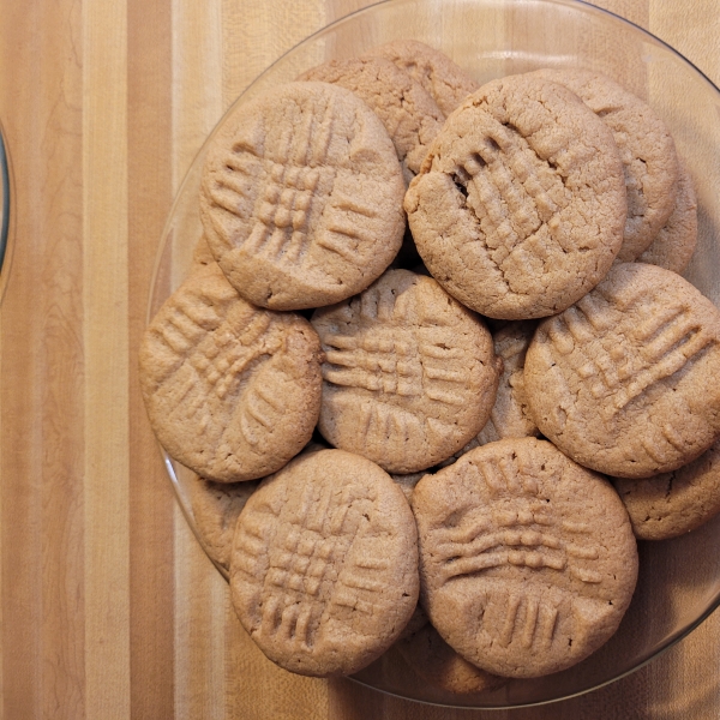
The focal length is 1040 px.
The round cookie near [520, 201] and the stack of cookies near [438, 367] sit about 54mm from each other.
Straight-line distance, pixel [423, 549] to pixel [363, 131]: 124mm.
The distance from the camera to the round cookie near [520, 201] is 293mm.
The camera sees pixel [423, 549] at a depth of 305mm.
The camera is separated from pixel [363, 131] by 305mm.
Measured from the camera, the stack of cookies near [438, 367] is 307mm away.
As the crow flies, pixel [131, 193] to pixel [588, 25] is 171mm.
